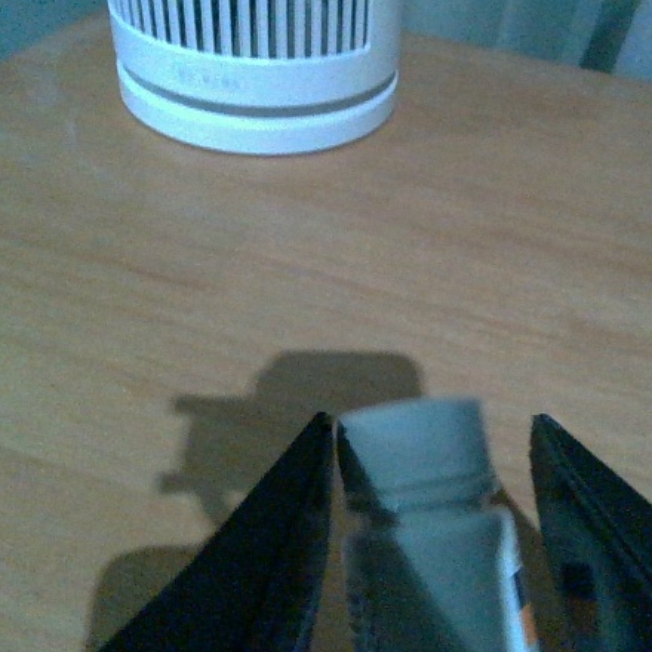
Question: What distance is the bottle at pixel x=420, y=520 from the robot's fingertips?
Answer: It measures 0.018 metres.

